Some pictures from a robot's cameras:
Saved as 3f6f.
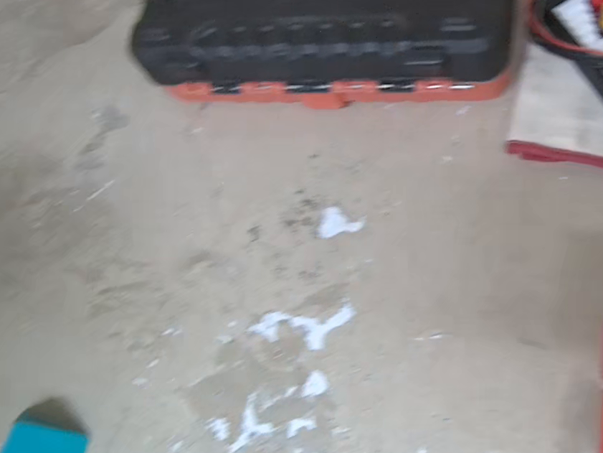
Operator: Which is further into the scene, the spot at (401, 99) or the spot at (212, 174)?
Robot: spot at (212, 174)
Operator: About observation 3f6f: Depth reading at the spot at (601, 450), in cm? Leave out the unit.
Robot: 21.7
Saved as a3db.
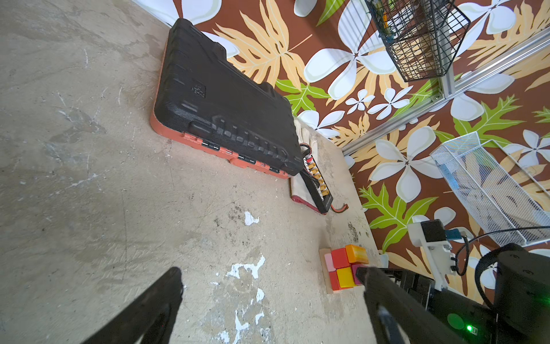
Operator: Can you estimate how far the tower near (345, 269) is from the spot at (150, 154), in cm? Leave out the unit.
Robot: 35.7
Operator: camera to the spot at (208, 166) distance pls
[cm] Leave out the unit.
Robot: 28.8
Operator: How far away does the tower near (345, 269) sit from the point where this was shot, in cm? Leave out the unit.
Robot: 35.2
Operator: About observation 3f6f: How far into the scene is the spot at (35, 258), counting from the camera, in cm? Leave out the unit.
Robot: 43.6
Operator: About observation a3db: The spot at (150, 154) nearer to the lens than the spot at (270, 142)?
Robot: Yes.
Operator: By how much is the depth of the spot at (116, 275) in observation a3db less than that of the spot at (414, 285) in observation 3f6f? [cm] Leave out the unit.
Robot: 12.5
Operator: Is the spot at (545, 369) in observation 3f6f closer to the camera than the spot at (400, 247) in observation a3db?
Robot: Yes.
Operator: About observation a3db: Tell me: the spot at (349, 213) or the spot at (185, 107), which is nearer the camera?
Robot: spot at (185, 107)
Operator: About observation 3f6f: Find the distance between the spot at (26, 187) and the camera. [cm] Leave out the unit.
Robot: 46.9
